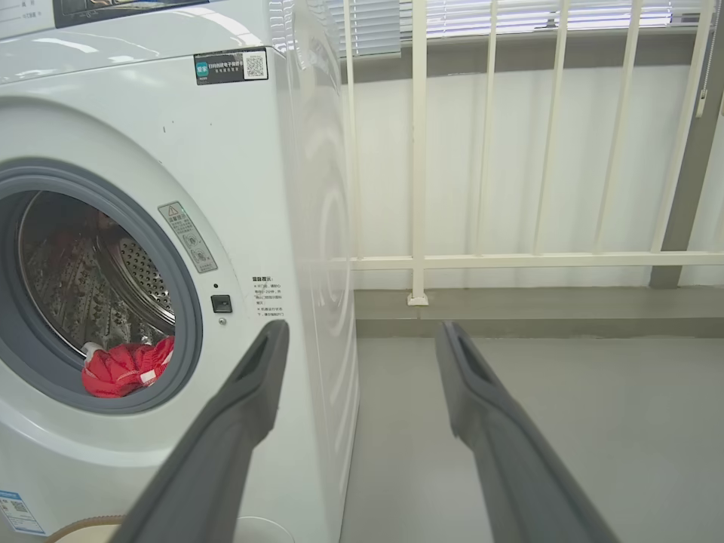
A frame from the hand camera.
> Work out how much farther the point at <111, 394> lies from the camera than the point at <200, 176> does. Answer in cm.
14.5
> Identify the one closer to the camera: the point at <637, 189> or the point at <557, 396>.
point at <557, 396>
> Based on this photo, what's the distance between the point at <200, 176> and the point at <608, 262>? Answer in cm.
118.3
